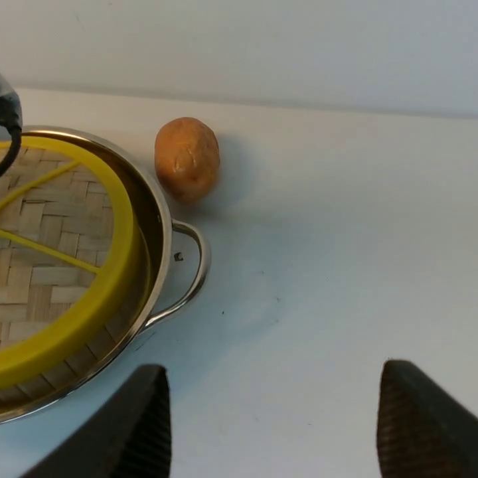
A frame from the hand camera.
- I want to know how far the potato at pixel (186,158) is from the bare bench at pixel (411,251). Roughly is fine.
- Roughly 9 inches
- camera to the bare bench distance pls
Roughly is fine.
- Roughly 21 inches
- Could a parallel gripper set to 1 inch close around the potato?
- No
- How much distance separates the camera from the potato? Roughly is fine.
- Roughly 21 inches
